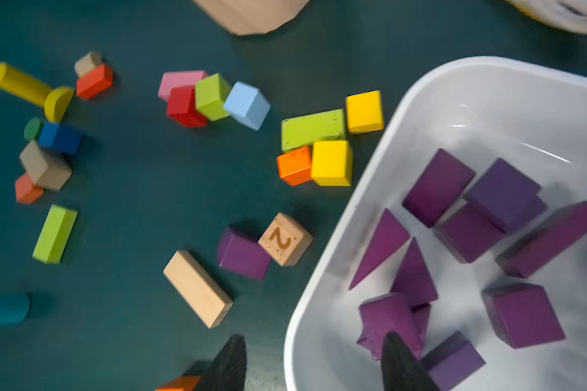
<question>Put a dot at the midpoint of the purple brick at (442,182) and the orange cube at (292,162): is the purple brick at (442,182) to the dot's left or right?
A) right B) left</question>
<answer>A)</answer>
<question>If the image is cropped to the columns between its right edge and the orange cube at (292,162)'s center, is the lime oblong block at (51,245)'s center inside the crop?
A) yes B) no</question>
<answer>B)</answer>
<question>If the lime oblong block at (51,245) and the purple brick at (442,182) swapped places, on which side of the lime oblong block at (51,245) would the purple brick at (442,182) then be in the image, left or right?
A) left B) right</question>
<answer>A)</answer>
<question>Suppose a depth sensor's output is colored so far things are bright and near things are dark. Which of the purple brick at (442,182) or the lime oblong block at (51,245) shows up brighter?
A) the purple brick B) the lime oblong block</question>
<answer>B)</answer>
